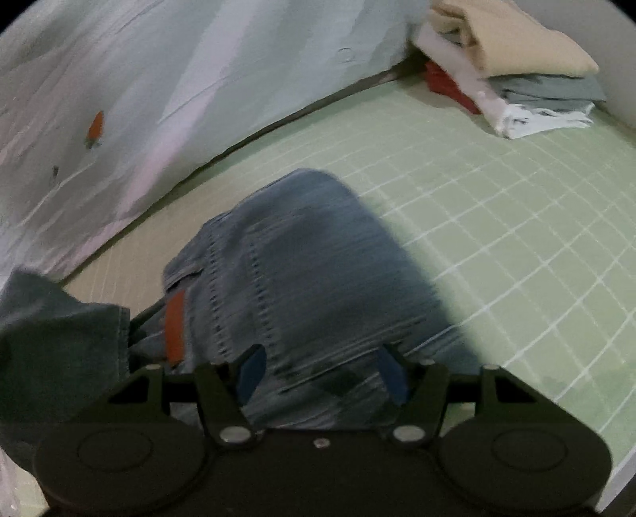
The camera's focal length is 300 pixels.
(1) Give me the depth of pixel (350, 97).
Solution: Around 52.9 centimeters
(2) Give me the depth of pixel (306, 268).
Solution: Around 21.7 centimeters
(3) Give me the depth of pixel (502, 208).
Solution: Around 25.9 centimeters
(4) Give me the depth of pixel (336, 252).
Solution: Around 21.8 centimeters
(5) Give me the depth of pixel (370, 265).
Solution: Around 20.6 centimeters
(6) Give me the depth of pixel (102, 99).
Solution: Around 31.7 centimeters
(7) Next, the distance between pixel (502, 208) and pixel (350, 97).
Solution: Around 42.0 centimeters
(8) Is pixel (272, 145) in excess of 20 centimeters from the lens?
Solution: Yes
